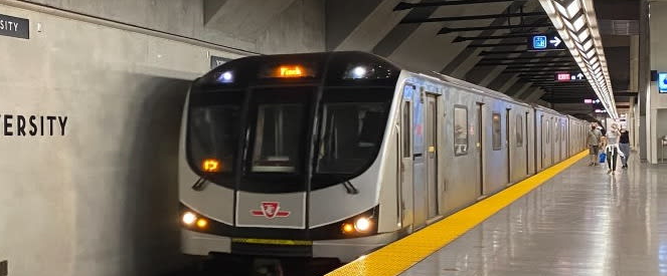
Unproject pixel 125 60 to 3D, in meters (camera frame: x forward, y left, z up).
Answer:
(8.44, 2.27, 0.85)

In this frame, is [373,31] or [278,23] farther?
[373,31]

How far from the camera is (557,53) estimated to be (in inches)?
1145

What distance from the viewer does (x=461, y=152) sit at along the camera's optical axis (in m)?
11.6

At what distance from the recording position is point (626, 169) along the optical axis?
2545cm

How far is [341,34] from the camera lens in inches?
590

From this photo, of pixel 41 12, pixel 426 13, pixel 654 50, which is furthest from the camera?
pixel 654 50

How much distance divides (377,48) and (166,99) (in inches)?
390

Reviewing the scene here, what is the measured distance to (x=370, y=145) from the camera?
7607 mm

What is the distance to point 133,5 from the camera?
859 cm

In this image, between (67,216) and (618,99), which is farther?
(618,99)

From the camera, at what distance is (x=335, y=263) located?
779cm

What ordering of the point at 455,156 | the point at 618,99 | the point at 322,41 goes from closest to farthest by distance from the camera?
the point at 455,156 < the point at 322,41 < the point at 618,99

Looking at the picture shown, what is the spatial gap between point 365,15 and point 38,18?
8288 millimetres

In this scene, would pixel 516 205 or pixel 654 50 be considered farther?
pixel 654 50

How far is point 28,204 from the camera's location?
23.0ft

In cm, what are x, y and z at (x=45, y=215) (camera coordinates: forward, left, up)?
(726, 271, -73)

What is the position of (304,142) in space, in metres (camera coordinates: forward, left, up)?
(7.65, 0.29, -0.04)

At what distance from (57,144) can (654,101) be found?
2780 cm

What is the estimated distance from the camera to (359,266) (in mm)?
7017

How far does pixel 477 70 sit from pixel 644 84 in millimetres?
9184

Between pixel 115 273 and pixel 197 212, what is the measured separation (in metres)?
1.35

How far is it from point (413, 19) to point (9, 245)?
41.2 ft
